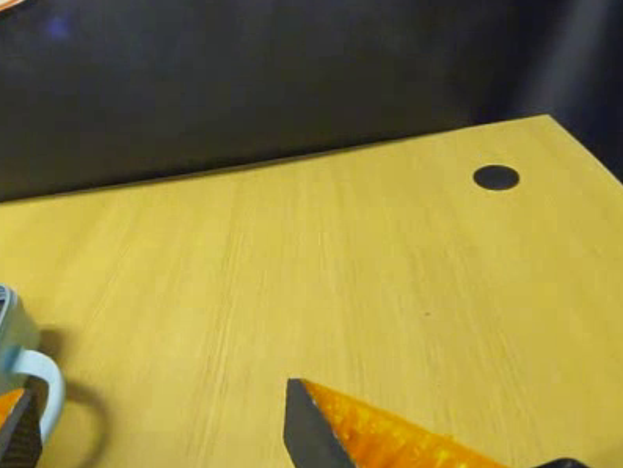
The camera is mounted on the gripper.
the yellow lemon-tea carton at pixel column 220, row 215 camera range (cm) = no yellow lemon-tea carton in view
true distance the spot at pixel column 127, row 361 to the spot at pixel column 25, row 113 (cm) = 46.6
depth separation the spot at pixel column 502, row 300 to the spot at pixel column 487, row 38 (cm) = 20.9
